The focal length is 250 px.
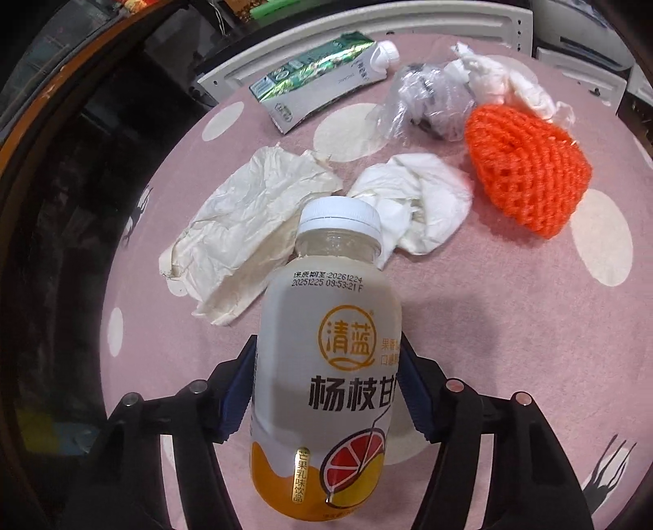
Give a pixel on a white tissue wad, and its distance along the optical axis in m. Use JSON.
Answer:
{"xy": [416, 199], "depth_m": 0.125}

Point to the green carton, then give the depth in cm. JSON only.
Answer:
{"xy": [322, 78], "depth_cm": 15.7}

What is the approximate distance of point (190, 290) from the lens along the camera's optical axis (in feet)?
0.481

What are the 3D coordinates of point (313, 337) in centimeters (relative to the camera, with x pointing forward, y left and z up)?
(8.0, 0.5, -2.1)

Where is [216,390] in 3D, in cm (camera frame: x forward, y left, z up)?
(7.4, 3.8, -4.0)

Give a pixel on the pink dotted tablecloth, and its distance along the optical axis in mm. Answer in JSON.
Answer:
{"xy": [510, 326], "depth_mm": 104}

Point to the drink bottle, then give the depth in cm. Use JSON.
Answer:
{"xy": [326, 367], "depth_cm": 7.7}

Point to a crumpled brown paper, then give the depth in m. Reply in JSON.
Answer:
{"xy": [244, 236], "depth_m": 0.132}

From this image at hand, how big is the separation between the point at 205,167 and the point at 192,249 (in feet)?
0.504

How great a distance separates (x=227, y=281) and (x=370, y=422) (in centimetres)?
10.6

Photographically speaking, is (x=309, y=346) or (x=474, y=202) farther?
(x=474, y=202)

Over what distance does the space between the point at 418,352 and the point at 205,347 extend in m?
0.153

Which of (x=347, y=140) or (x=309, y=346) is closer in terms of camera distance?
(x=309, y=346)

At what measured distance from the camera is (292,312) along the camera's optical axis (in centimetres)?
8.5

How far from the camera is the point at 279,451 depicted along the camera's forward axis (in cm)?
6.8

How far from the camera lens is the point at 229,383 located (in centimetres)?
7.9

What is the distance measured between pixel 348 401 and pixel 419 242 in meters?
0.086

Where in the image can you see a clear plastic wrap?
(424,107)

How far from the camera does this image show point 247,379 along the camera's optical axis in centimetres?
8.9

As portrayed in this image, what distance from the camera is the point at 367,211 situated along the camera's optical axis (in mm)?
99

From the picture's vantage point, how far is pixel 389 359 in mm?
85

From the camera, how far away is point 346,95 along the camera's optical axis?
0.187 m
